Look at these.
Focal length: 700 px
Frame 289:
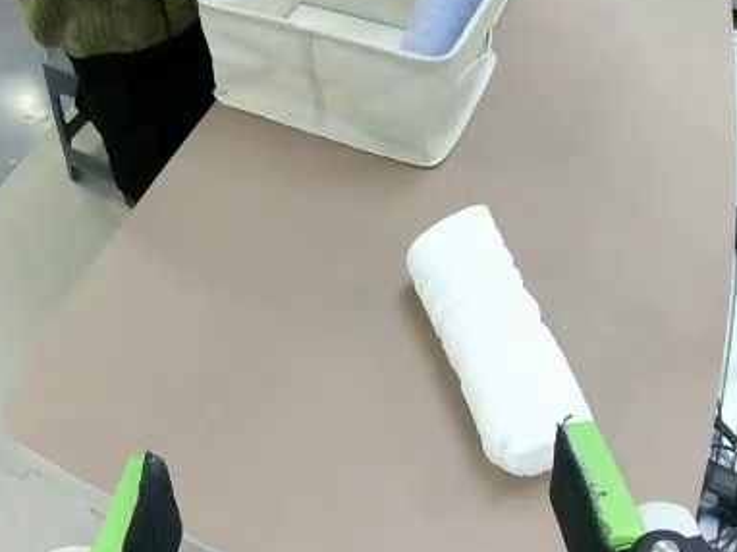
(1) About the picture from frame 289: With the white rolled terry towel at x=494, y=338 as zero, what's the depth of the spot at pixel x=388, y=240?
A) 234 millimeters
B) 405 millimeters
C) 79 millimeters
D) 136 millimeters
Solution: D) 136 millimeters
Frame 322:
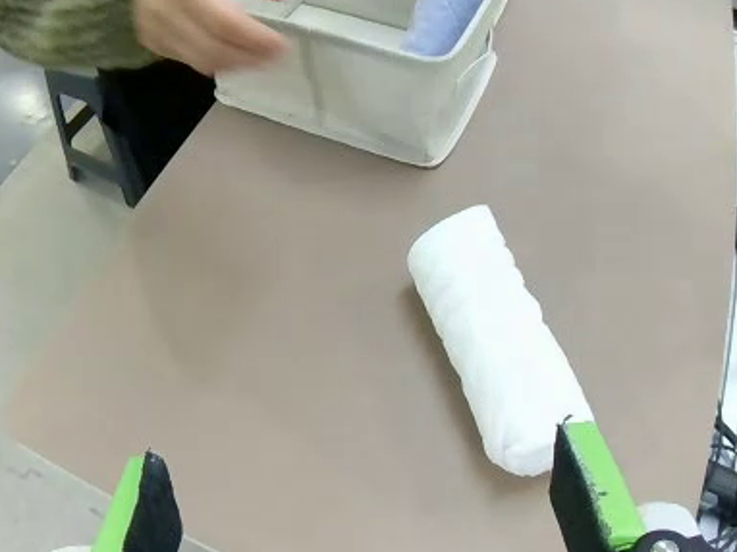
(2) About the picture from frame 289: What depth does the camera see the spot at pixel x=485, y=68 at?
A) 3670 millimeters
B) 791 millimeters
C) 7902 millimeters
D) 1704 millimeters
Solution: B) 791 millimeters
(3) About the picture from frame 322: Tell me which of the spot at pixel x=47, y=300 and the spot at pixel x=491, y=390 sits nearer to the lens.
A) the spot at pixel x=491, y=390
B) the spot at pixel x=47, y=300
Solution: A) the spot at pixel x=491, y=390
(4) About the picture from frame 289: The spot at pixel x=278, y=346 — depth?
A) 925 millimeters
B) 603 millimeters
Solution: B) 603 millimeters
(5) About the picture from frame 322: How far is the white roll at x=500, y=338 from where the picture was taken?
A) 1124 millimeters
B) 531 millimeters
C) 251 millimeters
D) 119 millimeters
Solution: B) 531 millimeters
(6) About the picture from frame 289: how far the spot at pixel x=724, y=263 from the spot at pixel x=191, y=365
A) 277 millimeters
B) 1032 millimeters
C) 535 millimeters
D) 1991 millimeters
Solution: C) 535 millimeters
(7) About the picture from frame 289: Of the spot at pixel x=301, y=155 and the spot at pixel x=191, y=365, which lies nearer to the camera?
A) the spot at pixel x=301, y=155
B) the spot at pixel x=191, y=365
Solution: B) the spot at pixel x=191, y=365
